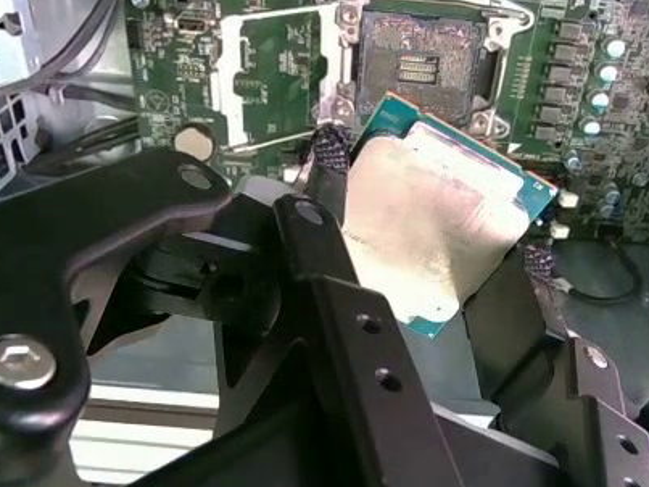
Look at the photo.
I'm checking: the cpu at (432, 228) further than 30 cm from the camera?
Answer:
Nope.
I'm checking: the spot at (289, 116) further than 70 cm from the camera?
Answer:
Nope.
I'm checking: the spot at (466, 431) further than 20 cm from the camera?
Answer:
Nope.
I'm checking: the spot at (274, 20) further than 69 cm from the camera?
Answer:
Nope.
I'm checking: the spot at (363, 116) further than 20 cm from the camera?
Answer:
Yep.
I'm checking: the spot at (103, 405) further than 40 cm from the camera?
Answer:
Nope.
